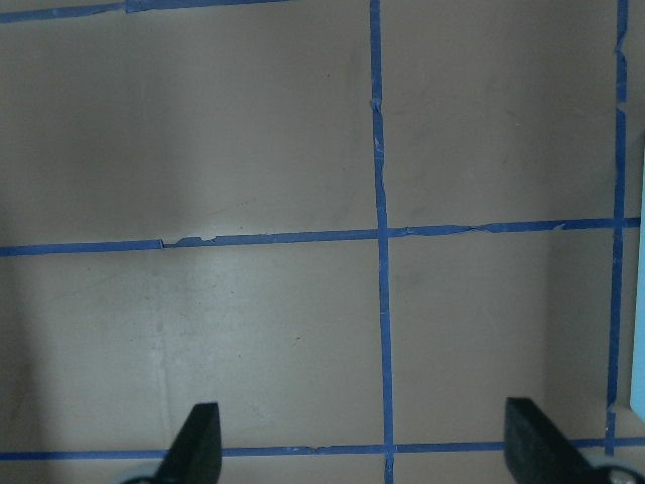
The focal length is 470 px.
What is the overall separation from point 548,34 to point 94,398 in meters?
0.613

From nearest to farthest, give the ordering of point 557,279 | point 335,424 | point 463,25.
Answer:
1. point 463,25
2. point 557,279
3. point 335,424

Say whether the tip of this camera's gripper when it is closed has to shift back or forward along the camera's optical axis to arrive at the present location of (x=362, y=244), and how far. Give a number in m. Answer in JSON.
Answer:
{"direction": "forward", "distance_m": 0.329}

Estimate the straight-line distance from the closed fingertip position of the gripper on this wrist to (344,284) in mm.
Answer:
336

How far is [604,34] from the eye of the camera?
0.450 metres

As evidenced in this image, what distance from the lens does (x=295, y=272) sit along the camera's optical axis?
1.630 ft

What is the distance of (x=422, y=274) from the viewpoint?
0.491 metres

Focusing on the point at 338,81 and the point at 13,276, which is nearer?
the point at 338,81

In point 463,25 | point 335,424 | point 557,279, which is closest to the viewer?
point 463,25

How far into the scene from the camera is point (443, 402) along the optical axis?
1.669 feet

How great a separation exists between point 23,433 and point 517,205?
0.605 metres

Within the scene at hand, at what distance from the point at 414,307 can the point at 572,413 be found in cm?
20.8

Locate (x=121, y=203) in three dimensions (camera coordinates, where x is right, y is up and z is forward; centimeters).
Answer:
(-21.4, 4.1, 49.5)

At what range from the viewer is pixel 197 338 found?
51.2cm

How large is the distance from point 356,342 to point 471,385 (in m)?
0.132

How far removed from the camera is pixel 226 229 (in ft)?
1.620

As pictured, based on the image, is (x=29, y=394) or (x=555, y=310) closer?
(x=555, y=310)

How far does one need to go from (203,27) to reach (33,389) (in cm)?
43.9

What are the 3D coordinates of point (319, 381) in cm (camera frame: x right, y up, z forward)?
(-0.5, -15.2, 51.2)

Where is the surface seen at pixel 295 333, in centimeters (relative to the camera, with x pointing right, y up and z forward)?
(-3.1, -9.8, 50.6)

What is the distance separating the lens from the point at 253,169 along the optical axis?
48.4cm

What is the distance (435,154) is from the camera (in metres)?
0.473

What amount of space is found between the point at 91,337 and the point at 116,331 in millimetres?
30

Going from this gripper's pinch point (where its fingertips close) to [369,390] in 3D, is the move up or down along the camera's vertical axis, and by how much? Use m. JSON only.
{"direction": "down", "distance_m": 0.104}

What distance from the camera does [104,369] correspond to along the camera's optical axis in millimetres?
522

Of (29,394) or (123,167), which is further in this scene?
(29,394)

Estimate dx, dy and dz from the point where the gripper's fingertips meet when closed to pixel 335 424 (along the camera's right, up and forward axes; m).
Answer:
(0.000, -0.143, 0.358)
